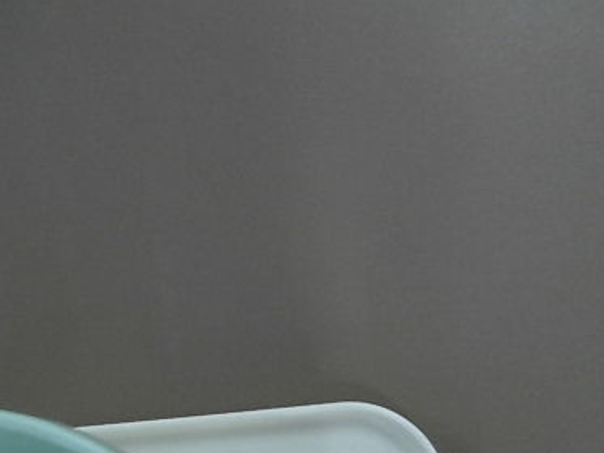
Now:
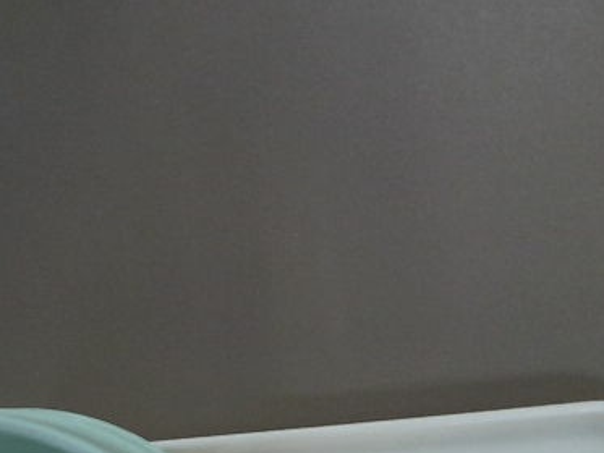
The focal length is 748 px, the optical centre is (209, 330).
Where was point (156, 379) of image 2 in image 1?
[47, 386]
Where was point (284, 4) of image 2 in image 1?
[135, 106]
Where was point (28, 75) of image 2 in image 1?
out of view
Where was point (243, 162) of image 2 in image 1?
[107, 225]
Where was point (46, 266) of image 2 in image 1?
out of view
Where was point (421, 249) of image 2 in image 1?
[234, 290]
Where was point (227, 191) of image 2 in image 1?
[96, 246]
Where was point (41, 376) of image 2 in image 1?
out of view
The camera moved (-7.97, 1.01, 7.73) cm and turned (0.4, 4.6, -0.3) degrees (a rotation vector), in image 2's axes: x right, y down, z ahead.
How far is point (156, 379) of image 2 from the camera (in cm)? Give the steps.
In image 1: (47, 386)
Lens distortion: small
Corrected for the turn = (47, 386) rotated by (-0.4, -4.6, 0.3) degrees = (-18, 391)
Disparity in x = -18 − 156 = -174 px
Pixels from centre = -18 − 209 = -227 px
Depth = (focal length × move right − pixels from centre × move ahead) / disparity = (748 × (-7.97) − (-227) × 7.73) / (-174) = (-5961.56 − (-1754.71)) / (-174) = -4206.85 / (-174) = 24.2 cm
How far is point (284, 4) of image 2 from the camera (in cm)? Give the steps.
In image 1: (135, 106)
Lens distortion: small
Corrected for the turn = (135, 106) rotated by (-0.4, -4.6, 0.3) degrees = (75, 109)
Disparity in x = 75 − 284 = -209 px
Pixels from centre = 75 − 209 = -134 px
Depth = (focal length × move right − pixels from centre × move ahead) / disparity = (748 × (-7.97) − (-134) × 7.73) / (-209) = (-5961.56 − (-1035.82)) / (-209) = -4925.74 / (-209) = 23.6 cm
